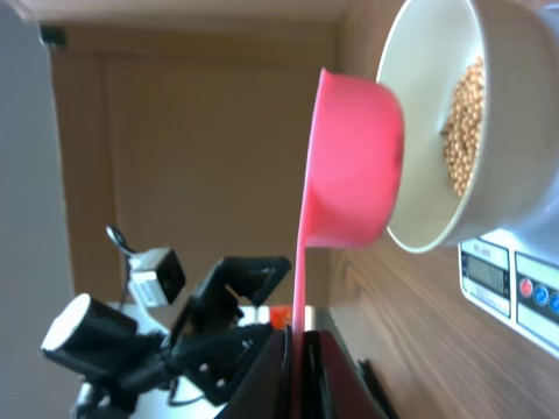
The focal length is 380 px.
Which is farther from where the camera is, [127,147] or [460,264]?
[127,147]

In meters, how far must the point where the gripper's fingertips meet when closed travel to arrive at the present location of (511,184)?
0.15

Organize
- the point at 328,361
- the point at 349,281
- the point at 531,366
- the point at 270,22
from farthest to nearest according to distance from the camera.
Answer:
the point at 270,22 → the point at 349,281 → the point at 531,366 → the point at 328,361

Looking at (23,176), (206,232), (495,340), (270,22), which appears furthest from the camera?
(23,176)

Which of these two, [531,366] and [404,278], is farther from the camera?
[404,278]

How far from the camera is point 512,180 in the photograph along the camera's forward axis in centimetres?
17.8

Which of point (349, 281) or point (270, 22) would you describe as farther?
point (270, 22)

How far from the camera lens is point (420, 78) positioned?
0.960 ft

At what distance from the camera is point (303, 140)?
1022 mm

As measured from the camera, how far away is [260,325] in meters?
0.31

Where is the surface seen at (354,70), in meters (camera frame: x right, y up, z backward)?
(0.161, 0.297, -0.794)

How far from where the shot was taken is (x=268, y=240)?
3.490 ft

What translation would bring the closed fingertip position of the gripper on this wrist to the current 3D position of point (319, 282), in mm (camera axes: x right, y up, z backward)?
(111, -174, -983)

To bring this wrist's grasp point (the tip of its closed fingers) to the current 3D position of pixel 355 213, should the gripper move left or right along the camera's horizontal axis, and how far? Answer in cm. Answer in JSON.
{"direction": "right", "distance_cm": 2.0}

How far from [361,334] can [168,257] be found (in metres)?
0.50

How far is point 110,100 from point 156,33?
8.30 inches

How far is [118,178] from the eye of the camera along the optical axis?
1.04m

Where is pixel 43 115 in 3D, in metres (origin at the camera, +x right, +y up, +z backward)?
(-1.381, 0.551, -2.295)

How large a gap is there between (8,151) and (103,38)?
5.857ft

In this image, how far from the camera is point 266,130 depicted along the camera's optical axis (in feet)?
3.34

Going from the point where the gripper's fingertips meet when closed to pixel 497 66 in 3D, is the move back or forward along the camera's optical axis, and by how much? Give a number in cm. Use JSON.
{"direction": "forward", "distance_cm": 6.4}

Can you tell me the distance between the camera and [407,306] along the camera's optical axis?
505mm

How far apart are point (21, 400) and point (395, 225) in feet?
10.64

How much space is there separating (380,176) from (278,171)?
0.92 m

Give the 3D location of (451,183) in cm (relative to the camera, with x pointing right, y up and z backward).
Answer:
(13.7, 2.1, -29.2)

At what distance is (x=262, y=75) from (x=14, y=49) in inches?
78.14

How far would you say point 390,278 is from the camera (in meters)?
0.57
